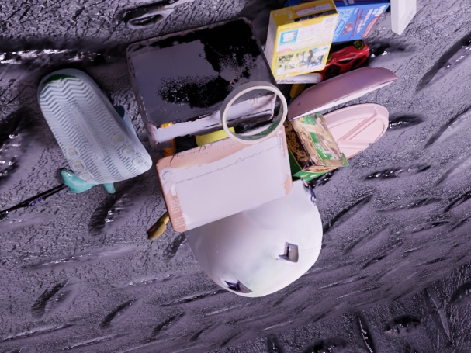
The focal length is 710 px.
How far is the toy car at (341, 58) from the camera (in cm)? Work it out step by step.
Opposite edges: (313, 72), (370, 52)
Physical size ≈ 9.6 cm
Apparent size = sqrt((370 - 313)^2 + (72 - 52)^2) = 60 px
Distance = focal length * physical size / apparent size = 710 * 9.6 / 60 = 113.6 cm
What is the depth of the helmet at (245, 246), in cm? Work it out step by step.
Opposite edges: (202, 269), (320, 214)
Physical size ≈ 22.1 cm
Apparent size = sqrt((320 - 202)^2 + (269 - 214)^2) = 130 px
Distance = focal length * physical size / apparent size = 710 * 22.1 / 130 = 120.7 cm
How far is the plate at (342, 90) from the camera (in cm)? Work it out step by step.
Opposite edges: (287, 115), (395, 74)
Physical size ≈ 18.9 cm
Apparent size = sqrt((395 - 287)^2 + (115 - 74)^2) = 116 px
Distance = focal length * physical size / apparent size = 710 * 18.9 / 116 = 115.7 cm
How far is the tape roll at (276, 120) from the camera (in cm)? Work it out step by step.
Opposite edges: (219, 112), (287, 112)
Physical size ≈ 8.5 cm
Apparent size = 287 - 219 = 68 px
Distance = focal length * physical size / apparent size = 710 * 8.5 / 68 = 88.8 cm
